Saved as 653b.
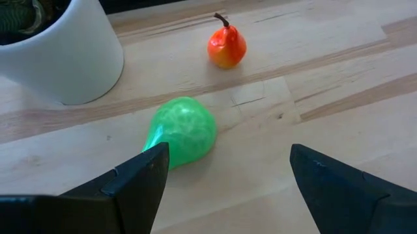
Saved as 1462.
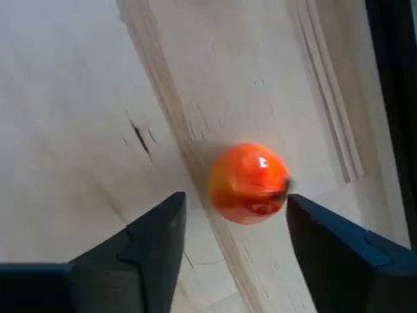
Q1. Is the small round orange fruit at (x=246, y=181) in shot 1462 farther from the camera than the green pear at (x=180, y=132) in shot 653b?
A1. no

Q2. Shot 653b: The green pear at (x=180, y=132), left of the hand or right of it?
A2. left

